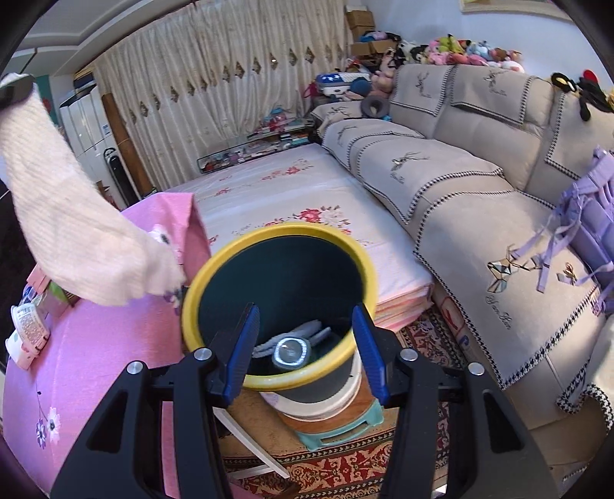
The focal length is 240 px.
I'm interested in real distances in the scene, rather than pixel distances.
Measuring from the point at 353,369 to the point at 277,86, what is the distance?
265.4cm

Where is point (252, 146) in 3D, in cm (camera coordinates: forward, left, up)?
(221.0, 53.8, 107.3)

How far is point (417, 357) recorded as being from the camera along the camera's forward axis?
7.1 cm

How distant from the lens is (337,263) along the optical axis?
0.305 meters

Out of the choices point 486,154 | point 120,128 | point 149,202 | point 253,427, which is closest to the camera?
point 149,202

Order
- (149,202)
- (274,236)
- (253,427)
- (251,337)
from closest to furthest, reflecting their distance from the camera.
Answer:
(251,337), (274,236), (149,202), (253,427)

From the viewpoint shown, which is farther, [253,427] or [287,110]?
[287,110]

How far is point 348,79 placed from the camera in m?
1.645

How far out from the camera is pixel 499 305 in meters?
0.408

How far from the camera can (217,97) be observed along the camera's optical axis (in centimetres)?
207.0

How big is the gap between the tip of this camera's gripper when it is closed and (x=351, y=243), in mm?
165

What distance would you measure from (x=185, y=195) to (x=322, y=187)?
3.539 feet

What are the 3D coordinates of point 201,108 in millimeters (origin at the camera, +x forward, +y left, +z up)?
(2099, 1156, 1594)

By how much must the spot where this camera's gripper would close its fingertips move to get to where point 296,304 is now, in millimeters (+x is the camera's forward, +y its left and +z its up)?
(276, 16, -56)

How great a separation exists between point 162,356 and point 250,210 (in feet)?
4.096

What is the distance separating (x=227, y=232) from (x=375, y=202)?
31.62 inches

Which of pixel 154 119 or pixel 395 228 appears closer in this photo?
pixel 395 228

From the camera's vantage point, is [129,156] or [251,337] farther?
[129,156]

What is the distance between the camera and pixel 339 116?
1.640 m

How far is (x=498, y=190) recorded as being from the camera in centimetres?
65.9

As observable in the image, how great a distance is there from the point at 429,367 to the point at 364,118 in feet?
6.188

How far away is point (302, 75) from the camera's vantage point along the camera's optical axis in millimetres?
2037

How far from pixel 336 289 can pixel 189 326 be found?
205mm

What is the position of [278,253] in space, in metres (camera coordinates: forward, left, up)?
(0.344, 0.039, -0.003)

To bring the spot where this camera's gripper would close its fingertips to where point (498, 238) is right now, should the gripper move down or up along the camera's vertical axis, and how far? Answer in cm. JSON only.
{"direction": "up", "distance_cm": 7.0}

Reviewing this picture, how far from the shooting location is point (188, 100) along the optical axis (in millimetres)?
1983

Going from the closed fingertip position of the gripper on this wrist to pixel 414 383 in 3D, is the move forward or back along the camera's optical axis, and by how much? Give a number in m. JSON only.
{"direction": "back", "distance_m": 0.071}
